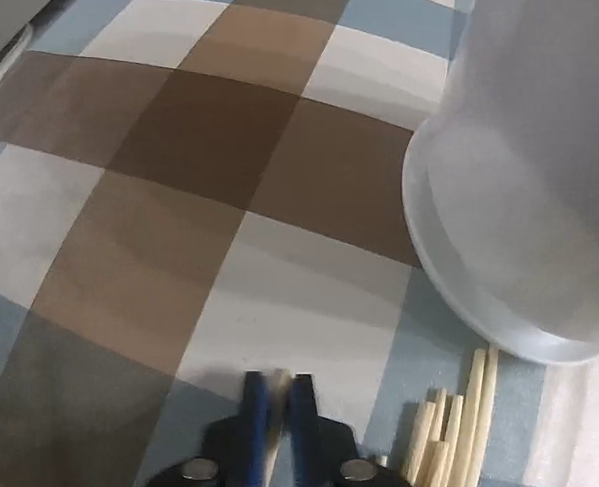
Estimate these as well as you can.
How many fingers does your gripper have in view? Two gripper fingers are in view.
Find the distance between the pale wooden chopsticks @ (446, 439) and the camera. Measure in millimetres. Somewhere near 121 mm.
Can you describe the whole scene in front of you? Your dark gripper is at the bottom of the view, with a thin pale stick between its fingers. More pale wooden sticks lie to the right, near a whitish object with a rounded rim. Everything is on a cloth with brown, white and blue-grey checks.
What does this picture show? It shows a checked cloth with thin pale wooden sticks and a white, rounded object on it, seen from above your gripper.
